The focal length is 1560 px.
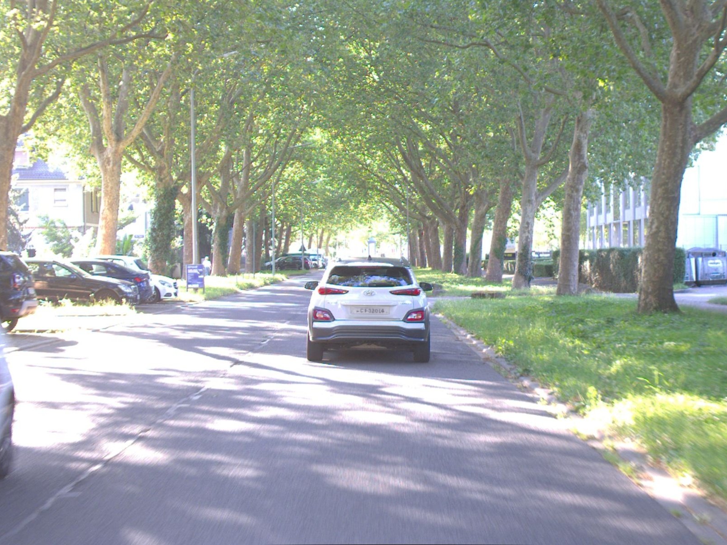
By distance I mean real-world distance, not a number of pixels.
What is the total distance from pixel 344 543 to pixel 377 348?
14334 millimetres

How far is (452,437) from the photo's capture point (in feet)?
43.7

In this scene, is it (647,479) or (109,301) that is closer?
(647,479)

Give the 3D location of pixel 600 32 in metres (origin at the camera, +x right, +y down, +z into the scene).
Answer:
(5.92, -5.95, 38.79)

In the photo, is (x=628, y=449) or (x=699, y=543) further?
(x=628, y=449)

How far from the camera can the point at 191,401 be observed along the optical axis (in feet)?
54.5

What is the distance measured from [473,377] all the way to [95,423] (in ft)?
23.9

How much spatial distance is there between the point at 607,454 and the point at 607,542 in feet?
13.0

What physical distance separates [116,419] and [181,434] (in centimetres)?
167

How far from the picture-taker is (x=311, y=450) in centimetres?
1228

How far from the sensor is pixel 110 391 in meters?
17.9

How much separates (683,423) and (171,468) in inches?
160

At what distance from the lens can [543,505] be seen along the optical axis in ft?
31.6

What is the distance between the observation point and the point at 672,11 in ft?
127

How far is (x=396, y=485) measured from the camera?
34.3ft

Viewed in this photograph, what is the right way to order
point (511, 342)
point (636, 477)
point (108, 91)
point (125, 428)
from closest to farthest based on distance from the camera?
point (636, 477) → point (125, 428) → point (511, 342) → point (108, 91)

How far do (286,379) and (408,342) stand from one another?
9.12 feet

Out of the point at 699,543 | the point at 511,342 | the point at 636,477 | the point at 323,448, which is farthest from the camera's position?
the point at 511,342

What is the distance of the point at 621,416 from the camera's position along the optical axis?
575 inches

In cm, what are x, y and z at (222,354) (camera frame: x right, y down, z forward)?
(-222, 129, 2464)

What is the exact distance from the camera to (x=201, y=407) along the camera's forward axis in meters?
15.9

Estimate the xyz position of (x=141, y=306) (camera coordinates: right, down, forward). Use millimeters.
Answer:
(-5838, 898, 41044)
